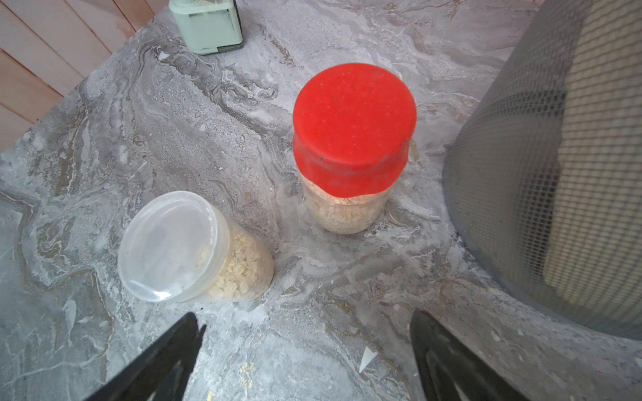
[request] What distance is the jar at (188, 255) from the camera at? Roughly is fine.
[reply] Roughly 114 mm.
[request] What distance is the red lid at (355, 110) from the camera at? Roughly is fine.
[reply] Roughly 118 mm.
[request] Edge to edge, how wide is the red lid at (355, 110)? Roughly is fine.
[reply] I'd estimate 61 mm.
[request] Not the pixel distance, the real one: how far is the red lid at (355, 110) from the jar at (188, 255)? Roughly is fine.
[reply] Roughly 111 mm.
